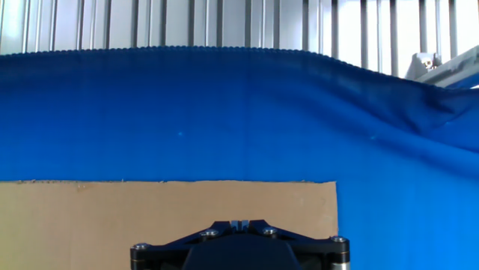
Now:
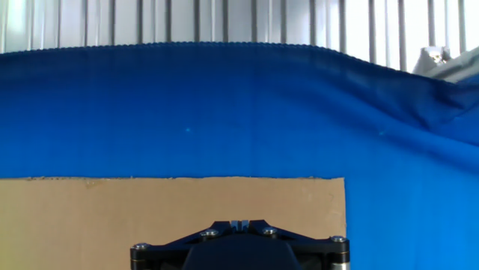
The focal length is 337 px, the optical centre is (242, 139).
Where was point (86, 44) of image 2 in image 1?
[80, 48]
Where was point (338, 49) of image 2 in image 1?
[330, 54]
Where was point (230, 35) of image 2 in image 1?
[223, 40]
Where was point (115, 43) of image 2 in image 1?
[109, 46]
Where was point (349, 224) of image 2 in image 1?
[341, 228]
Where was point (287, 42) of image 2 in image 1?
[280, 47]
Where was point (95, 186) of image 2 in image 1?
[86, 189]
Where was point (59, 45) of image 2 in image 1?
[53, 48]
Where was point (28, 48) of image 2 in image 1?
[23, 51]
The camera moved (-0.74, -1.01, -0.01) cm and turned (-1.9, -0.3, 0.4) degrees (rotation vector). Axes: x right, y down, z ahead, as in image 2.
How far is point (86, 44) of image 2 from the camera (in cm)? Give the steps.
In image 1: (80, 48)
Lens distortion: small
With the camera's turn undone = (80, 48) rotated by (1.9, 0.3, -0.4) degrees = (80, 37)
Parallax in y = 37 - 44 = -7 px, too small to triangulate
Depth by eye ≈ 47.7 cm
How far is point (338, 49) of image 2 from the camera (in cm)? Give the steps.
In image 1: (330, 54)
Lens distortion: small
With the camera's turn undone = (330, 54) rotated by (1.9, 0.3, -0.4) degrees = (332, 41)
Parallax in y = 41 - 49 = -8 px, too small to triangulate
Depth by eye ≈ 46.4 cm
